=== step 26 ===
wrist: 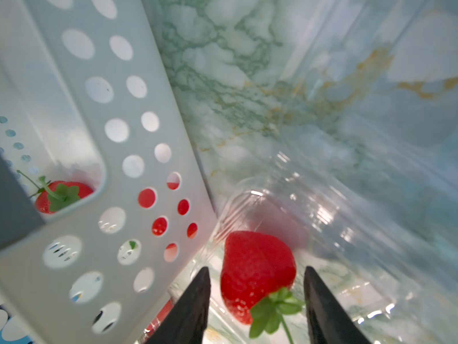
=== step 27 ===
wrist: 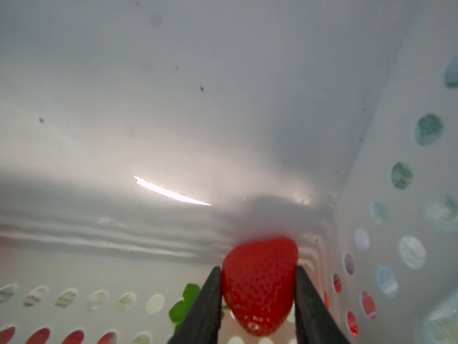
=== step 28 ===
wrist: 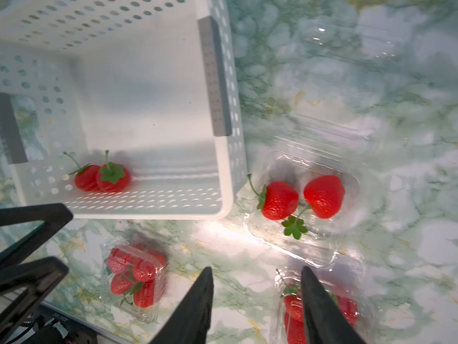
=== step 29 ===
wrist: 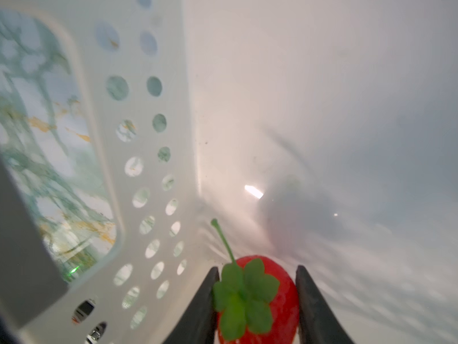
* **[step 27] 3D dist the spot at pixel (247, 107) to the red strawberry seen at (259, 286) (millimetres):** 70
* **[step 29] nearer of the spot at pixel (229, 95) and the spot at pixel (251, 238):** spot at pixel (229, 95)
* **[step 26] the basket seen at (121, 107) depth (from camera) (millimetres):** 80
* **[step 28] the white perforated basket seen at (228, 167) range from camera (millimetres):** 159
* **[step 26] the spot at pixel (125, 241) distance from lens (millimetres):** 78
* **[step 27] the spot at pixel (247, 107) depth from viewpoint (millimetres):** 72
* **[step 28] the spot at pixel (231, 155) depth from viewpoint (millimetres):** 168
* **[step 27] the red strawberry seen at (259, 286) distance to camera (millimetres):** 83
